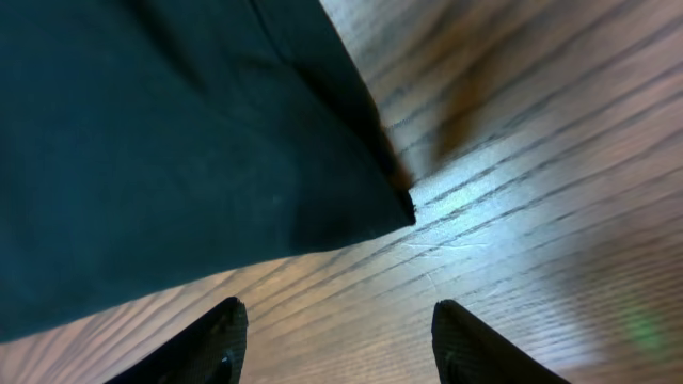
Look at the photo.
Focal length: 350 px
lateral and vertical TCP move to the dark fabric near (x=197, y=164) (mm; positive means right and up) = [-53, 26]
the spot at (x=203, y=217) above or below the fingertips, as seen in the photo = above
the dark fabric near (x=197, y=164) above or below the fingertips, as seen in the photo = above
